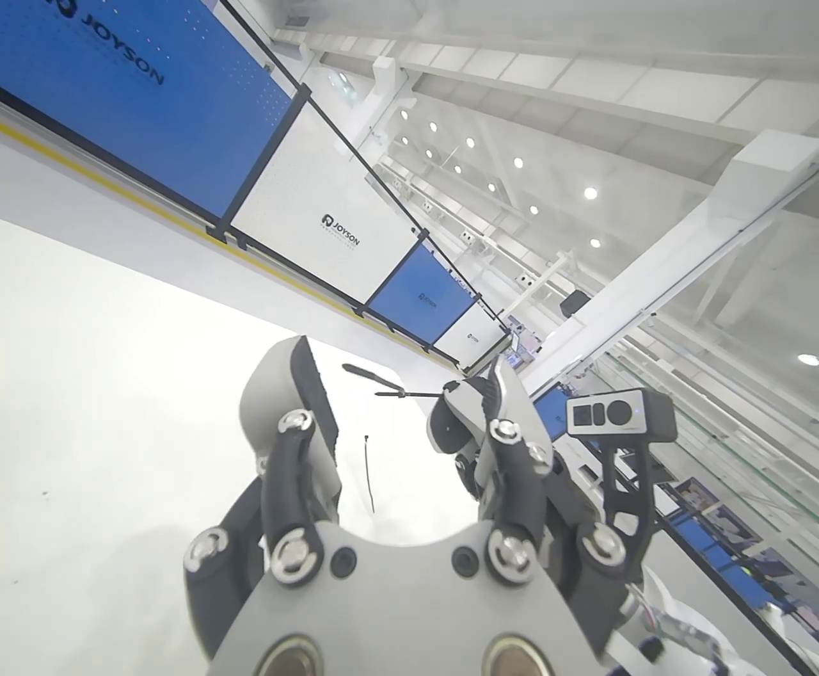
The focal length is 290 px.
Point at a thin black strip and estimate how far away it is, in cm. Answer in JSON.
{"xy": [302, 92], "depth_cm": 159.4}
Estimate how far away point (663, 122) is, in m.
2.488
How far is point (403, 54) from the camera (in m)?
4.637
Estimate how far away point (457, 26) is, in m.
3.798
